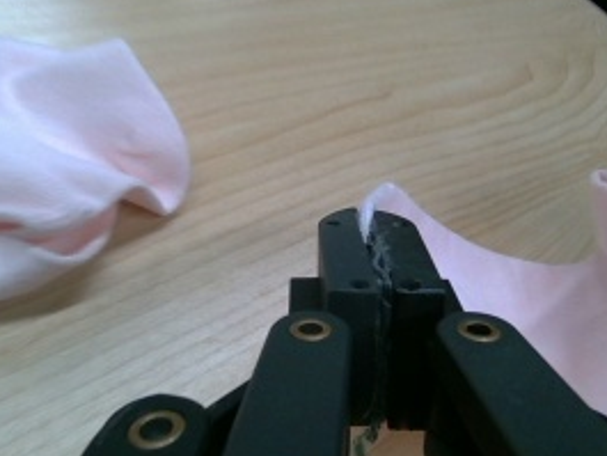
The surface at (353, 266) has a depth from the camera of 3.4 in.
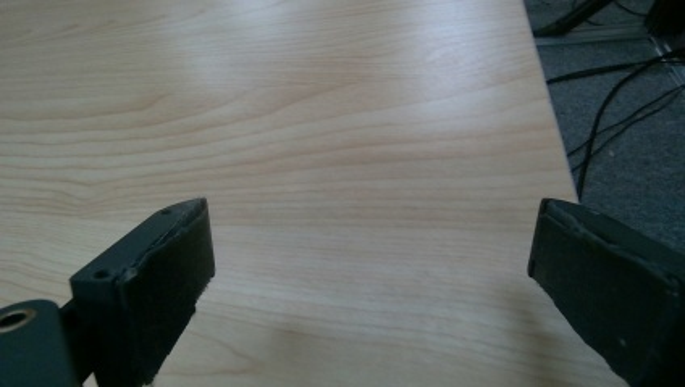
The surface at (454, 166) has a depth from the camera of 5.5 in.
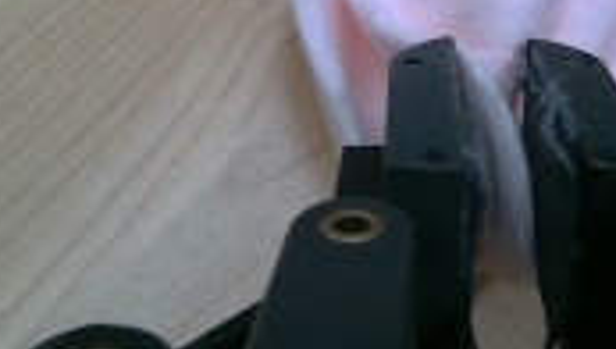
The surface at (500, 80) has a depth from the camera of 3.8 in.
